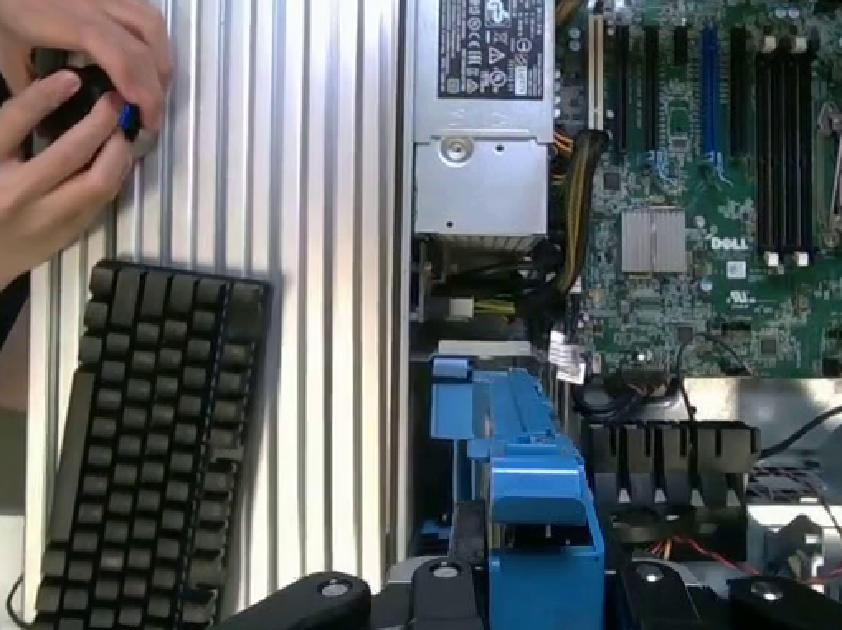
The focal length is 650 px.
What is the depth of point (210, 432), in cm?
43.3
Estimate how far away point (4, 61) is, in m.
0.431
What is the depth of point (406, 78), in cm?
30.2
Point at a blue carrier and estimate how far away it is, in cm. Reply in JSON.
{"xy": [534, 518], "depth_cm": 10.7}
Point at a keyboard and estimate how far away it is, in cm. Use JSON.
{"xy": [151, 460], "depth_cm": 42.8}
